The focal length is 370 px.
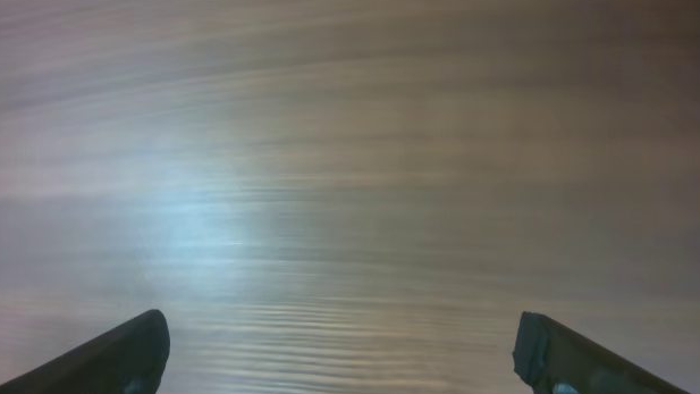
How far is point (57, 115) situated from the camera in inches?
19.87

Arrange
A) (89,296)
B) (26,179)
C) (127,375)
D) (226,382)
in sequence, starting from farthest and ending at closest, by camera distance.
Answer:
(26,179), (89,296), (226,382), (127,375)

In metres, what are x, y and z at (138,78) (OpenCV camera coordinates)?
(-0.285, -0.159, 0.491)

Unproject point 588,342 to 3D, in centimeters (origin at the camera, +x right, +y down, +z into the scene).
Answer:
(4.9, 3.0, 7.5)

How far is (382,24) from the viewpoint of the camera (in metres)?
0.437

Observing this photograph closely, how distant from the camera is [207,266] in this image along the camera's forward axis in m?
0.412

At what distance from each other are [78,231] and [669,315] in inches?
25.04

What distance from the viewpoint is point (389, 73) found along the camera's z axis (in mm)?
422

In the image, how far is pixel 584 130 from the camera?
36.7 centimetres

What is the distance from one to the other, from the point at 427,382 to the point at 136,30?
0.579 metres

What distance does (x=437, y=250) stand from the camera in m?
0.369

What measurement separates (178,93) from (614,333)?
0.543 metres

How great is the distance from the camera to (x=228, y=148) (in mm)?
440

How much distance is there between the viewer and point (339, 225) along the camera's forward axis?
0.393 m

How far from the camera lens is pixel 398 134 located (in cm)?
40.3

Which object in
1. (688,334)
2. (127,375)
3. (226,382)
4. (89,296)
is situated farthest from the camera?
(89,296)

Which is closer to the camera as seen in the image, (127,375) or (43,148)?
(127,375)

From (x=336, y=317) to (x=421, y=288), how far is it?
3.56 inches

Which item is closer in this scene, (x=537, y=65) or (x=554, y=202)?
(x=554, y=202)

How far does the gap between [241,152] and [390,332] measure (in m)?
0.261

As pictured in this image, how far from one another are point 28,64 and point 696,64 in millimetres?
838

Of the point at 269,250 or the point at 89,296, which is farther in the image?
the point at 89,296

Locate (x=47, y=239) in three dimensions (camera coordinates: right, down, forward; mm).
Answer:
(-386, 53, 462)
